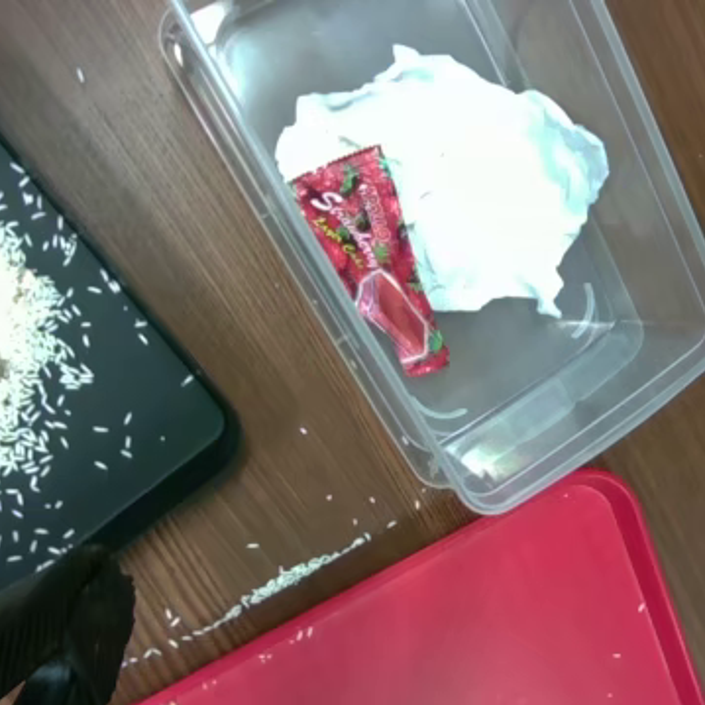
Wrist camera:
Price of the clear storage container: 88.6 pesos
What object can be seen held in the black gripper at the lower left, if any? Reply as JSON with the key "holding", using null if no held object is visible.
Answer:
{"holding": null}
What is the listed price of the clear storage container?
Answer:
88.6 pesos
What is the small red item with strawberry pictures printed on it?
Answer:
a snack cake packet
Is the crumpled white paper napkin at [484, 187] positioned less than 80 cm from the arm's fingertips? Write 1 for yes and 0 for no.
Answer:
1
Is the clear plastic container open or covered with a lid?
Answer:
open
